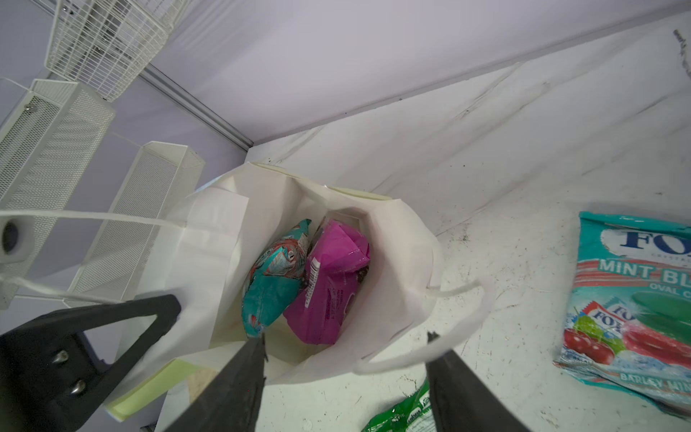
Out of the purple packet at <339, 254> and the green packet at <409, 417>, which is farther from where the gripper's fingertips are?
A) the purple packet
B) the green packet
B
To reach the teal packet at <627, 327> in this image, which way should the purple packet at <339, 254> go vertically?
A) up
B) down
B
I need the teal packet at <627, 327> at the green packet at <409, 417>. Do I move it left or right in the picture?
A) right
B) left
B
